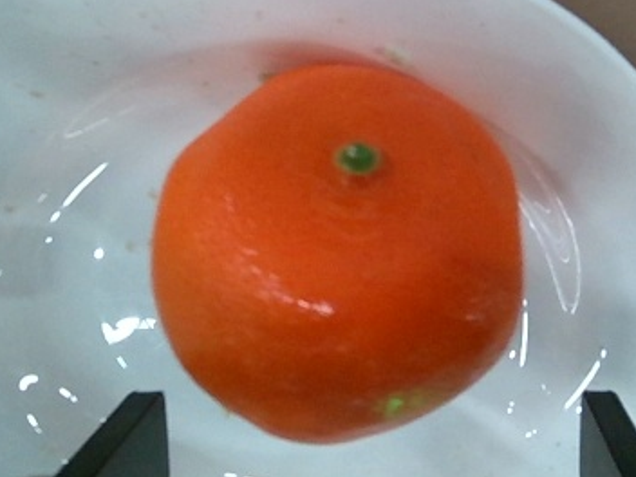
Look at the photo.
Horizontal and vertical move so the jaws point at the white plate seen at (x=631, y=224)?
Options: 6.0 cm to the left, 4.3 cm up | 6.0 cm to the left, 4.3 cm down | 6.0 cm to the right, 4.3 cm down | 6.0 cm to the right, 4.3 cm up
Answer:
6.0 cm to the right, 4.3 cm up
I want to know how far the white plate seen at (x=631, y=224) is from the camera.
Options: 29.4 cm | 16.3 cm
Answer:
16.3 cm
